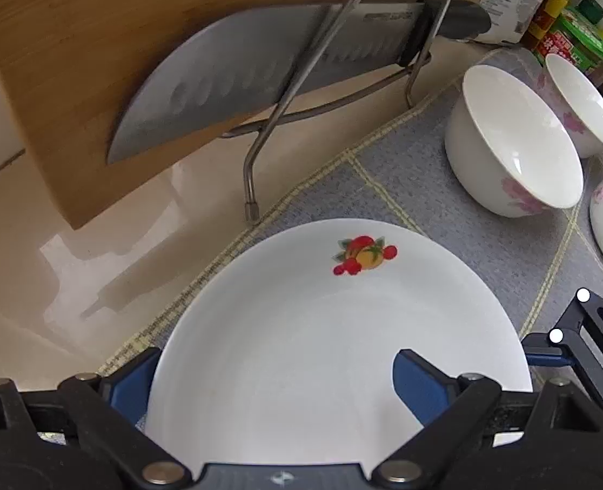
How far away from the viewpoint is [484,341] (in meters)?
0.174

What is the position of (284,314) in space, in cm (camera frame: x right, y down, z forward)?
(-0.7, 2.8, 16.3)

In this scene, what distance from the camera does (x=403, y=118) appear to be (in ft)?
0.849

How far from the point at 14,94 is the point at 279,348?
13.2 cm

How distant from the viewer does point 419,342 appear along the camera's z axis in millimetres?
178

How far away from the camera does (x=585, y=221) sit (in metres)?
0.299

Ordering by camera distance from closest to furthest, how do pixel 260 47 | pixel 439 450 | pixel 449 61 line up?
pixel 439 450, pixel 260 47, pixel 449 61

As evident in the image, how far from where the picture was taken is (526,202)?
21.0 cm

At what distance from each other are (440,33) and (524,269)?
0.537 ft

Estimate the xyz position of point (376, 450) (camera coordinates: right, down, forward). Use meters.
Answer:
(0.033, 0.088, 0.156)

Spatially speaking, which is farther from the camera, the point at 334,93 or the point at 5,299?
the point at 334,93

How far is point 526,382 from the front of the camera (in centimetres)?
16.4

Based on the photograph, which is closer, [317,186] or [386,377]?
[386,377]

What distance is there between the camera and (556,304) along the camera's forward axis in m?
0.247

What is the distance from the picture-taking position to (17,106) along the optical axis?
7.8 centimetres

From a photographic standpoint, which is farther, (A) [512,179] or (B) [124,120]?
(A) [512,179]

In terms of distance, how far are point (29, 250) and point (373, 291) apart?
162 millimetres

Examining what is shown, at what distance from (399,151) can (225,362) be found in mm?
172

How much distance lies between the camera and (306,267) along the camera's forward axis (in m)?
0.166

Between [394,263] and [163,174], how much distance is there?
0.397 feet

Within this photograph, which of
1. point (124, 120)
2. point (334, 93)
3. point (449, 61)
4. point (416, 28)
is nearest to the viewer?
point (124, 120)

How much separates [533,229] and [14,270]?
0.327 meters

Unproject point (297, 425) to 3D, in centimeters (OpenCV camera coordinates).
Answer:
(-0.1, 7.3, 15.3)
